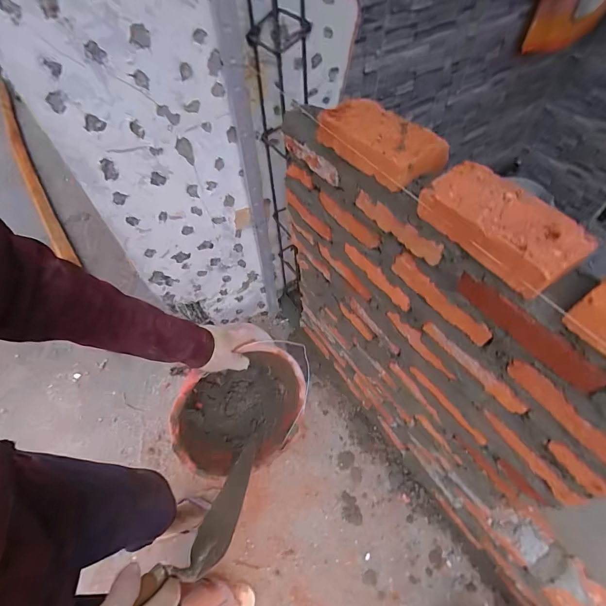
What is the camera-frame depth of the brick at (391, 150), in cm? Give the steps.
Opposite edges: (336, 106), (438, 173)
True size across the view: about 19.5 cm
Size in the image = sqrt((438 - 336)^2 + (173 - 106)^2) = 122 px
Focal length: about 340 px
Depth = focal length * true size / size in the image = 340 * 19.5 / 122 = 54.3 cm
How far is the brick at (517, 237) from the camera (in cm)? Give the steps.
Opposite edges: (441, 175), (567, 272)
True size across the view: about 20.6 cm
Size in the image = sqrt((567 - 441)^2 + (272 - 175)^2) = 159 px
Depth = focal length * true size / size in the image = 340 * 20.6 / 159 = 44.1 cm
